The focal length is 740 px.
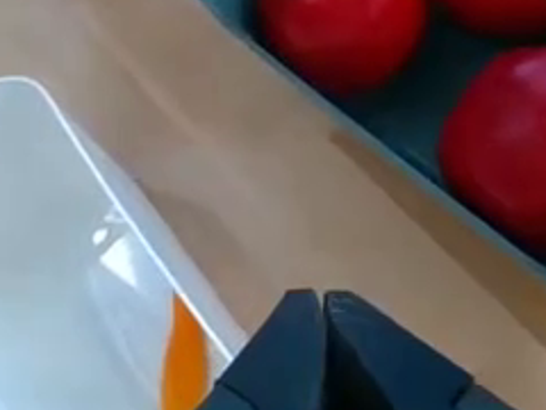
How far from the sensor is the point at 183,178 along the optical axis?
1.093 ft

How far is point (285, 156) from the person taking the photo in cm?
32.2

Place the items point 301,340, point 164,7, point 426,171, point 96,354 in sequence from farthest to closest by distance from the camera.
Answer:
point 164,7 → point 96,354 → point 426,171 → point 301,340

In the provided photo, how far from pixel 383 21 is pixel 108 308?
165 millimetres

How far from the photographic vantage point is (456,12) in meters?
0.279

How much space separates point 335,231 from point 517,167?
0.091m

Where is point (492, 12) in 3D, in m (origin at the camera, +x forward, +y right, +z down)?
(0.268, 0.080, -0.070)

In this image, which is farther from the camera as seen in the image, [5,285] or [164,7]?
[164,7]

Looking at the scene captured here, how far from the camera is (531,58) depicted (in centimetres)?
24.2

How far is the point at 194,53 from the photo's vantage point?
351 millimetres

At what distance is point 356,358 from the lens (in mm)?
82

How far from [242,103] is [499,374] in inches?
6.23

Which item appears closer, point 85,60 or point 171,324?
point 171,324

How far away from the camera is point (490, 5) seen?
0.266 m

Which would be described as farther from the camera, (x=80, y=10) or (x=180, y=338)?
(x=80, y=10)

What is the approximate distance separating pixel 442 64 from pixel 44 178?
17.8 centimetres

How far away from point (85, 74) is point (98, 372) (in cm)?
14.7

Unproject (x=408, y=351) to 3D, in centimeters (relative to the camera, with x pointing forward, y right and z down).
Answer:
(8.3, 1.5, 1.6)

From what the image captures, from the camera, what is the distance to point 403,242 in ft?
0.976

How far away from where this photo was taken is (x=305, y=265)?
1.003ft

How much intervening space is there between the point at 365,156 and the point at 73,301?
14.2 cm

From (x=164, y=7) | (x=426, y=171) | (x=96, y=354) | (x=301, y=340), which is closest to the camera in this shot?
(x=301, y=340)

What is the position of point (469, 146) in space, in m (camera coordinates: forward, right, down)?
(0.246, 0.065, -0.019)
